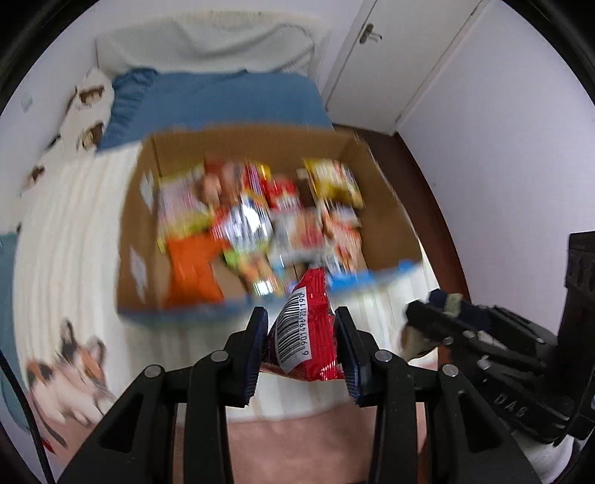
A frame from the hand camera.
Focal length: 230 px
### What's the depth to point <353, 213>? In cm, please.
35.5 centimetres.

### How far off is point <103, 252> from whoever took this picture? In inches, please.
9.7 inches.

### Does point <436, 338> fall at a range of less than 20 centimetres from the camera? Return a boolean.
True

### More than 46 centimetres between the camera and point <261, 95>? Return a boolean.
True

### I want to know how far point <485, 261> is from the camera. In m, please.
1.303 metres.

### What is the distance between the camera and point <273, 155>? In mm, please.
341 millimetres.

